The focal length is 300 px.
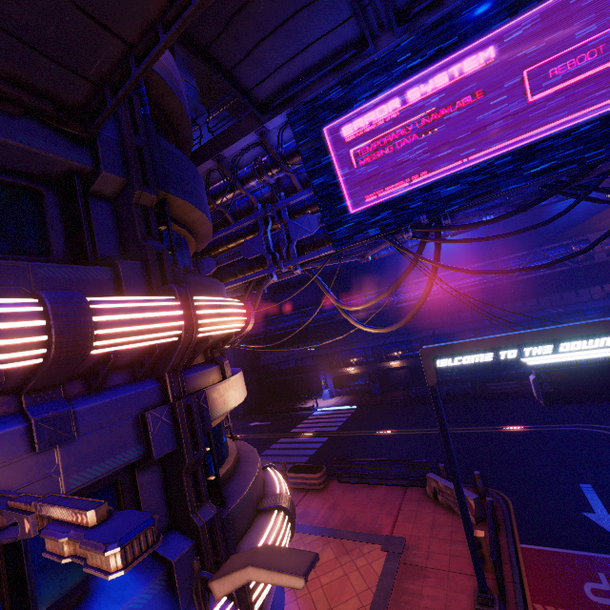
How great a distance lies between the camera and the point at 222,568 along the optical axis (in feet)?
11.7

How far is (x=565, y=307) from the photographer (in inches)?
901

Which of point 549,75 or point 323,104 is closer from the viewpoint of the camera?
point 549,75

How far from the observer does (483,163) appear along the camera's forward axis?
778 centimetres

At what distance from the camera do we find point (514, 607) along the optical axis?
26.6 ft

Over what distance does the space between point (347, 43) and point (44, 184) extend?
7.97 metres

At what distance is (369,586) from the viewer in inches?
381

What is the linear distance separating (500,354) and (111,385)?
26.2ft

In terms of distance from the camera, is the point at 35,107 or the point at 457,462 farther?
the point at 457,462

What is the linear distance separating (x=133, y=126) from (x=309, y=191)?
5933 mm

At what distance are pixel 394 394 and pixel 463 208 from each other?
2272cm

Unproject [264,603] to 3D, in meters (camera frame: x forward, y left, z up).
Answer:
(6.39, 0.85, -6.26)

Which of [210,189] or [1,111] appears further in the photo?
[210,189]

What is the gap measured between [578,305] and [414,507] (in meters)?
20.0

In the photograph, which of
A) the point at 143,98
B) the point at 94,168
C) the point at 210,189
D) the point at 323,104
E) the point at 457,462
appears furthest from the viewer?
the point at 457,462

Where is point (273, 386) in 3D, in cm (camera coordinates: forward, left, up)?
(3981, 417, -1064)

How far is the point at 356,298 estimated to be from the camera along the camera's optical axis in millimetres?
33312

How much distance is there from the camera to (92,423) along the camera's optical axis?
4191 millimetres

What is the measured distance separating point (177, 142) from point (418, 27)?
7086 millimetres

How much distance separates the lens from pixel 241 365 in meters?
38.3

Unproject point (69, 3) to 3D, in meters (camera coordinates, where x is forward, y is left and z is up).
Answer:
(3.50, 2.71, 3.46)

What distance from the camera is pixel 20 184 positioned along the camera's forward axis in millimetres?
4598

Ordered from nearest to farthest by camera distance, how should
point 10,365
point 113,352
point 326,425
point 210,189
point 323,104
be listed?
point 10,365 → point 113,352 → point 323,104 → point 210,189 → point 326,425
